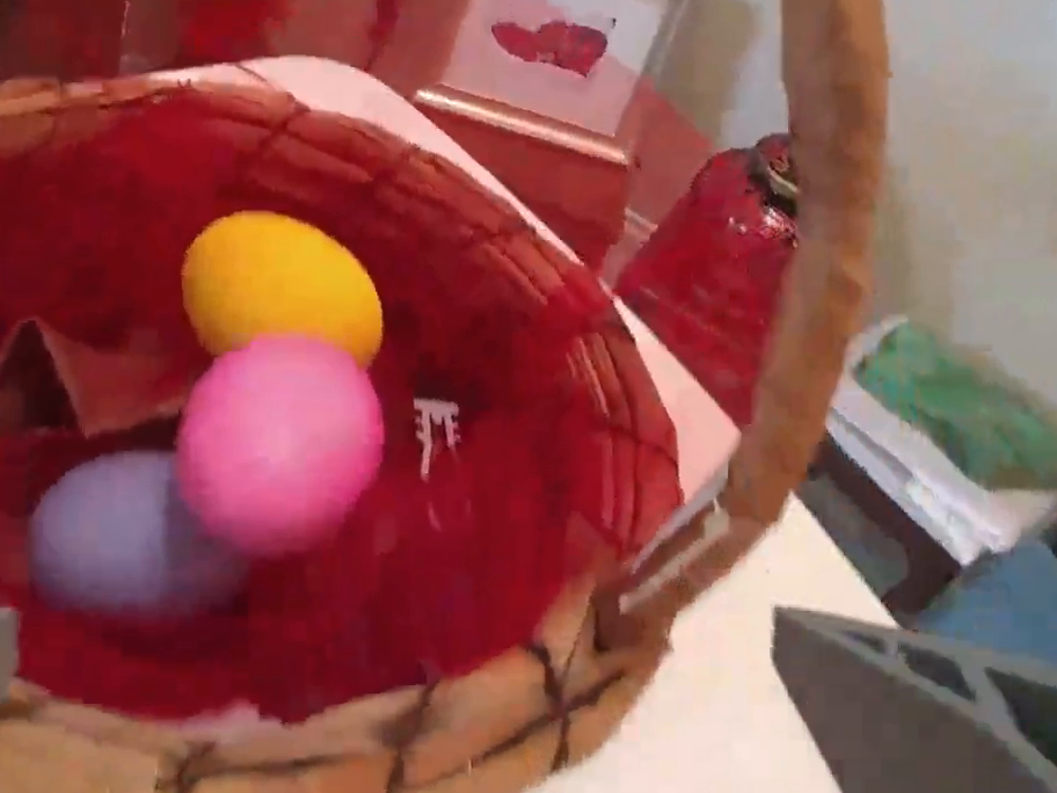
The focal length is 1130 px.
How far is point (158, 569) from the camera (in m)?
0.234
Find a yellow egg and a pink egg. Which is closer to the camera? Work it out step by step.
Yellow egg: at (257, 273), depth ≈ 25.9 cm
Pink egg: at (278, 424), depth ≈ 21.2 cm
Depths: 21.2 < 25.9
Closer: pink egg
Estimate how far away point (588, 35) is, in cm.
138.9
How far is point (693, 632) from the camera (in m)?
0.399
